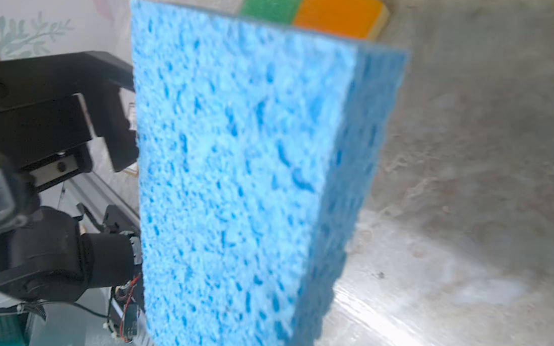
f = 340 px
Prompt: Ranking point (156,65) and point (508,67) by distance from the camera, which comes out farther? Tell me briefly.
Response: Of point (156,65) and point (508,67), the one farther from the camera is point (508,67).

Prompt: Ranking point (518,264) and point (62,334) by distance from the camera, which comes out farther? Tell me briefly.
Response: Of point (518,264) and point (62,334), the one farther from the camera is point (62,334).

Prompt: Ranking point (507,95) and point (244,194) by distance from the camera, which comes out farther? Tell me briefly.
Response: Of point (507,95) and point (244,194), the one farther from the camera is point (507,95).

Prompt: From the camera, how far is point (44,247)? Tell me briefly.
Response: The range from the camera to point (44,247) is 32.6 cm.

